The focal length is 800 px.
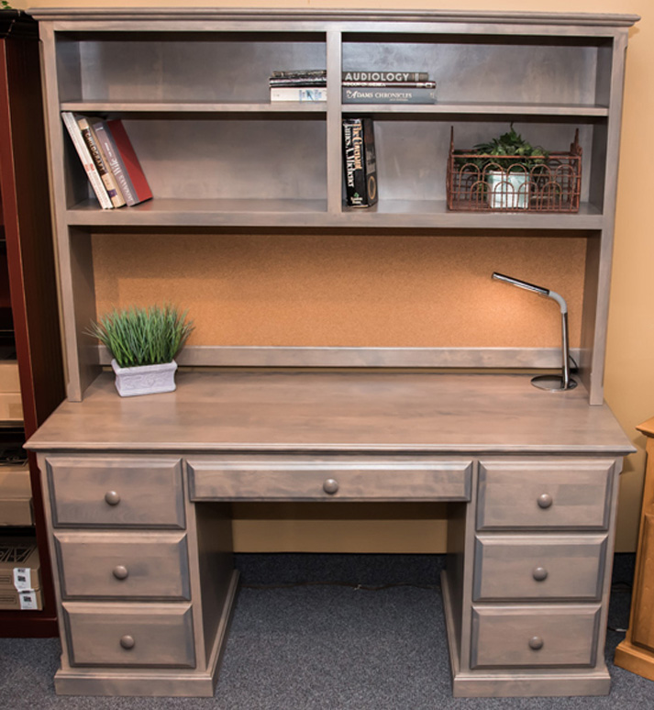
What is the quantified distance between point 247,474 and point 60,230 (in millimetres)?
872

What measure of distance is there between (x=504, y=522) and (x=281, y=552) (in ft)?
3.33

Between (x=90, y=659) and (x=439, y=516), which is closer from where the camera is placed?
(x=90, y=659)

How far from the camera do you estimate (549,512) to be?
83.6 inches

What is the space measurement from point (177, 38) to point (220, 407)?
1.08 m

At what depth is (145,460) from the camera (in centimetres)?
210

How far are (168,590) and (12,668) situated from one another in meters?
0.62

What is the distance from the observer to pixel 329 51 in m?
2.12

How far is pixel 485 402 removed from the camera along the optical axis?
2.36 meters

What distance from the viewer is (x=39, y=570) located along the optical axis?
8.18ft

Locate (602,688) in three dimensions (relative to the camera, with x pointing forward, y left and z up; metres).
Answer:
(2.26, -0.78, -0.94)

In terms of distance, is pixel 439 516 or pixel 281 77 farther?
pixel 439 516

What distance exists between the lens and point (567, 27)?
6.98ft

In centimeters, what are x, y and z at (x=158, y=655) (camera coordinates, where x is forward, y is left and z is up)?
(225, 47, -84)

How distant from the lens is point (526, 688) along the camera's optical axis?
2.26m

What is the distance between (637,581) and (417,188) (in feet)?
4.38

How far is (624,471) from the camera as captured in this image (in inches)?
109

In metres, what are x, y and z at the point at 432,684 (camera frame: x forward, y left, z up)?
(2.32, -0.31, -0.95)

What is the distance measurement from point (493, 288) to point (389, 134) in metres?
0.59

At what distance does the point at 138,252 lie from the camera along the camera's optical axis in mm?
2559
